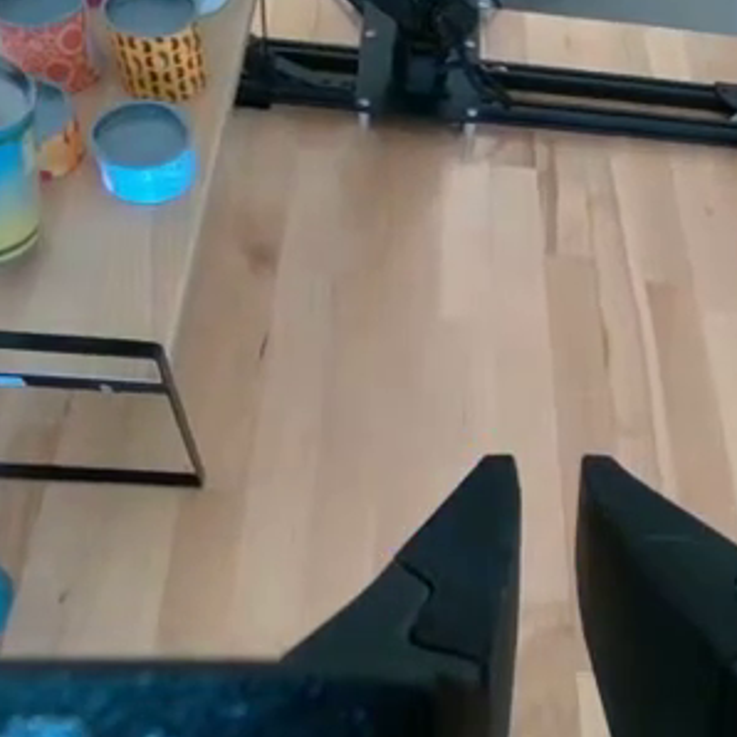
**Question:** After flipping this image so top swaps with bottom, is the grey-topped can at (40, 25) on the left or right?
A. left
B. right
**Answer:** A.

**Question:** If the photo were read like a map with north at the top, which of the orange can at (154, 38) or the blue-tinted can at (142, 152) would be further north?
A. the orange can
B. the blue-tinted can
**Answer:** A.

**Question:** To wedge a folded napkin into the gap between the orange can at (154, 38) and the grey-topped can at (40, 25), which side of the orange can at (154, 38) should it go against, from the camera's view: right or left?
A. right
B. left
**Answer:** B.

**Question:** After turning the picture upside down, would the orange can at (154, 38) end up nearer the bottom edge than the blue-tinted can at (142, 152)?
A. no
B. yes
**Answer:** B.

